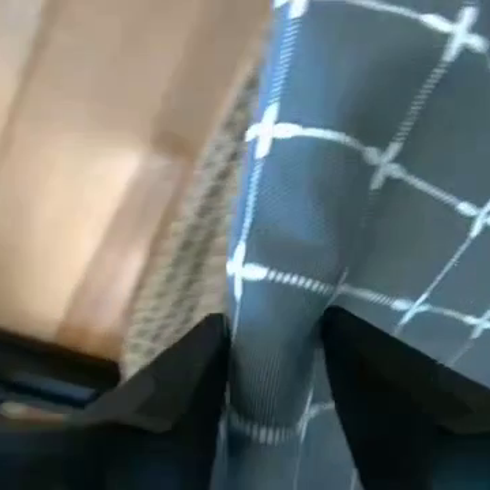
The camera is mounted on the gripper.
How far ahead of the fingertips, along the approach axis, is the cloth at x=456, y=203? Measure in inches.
2.4
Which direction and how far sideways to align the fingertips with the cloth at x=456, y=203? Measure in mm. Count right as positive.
69
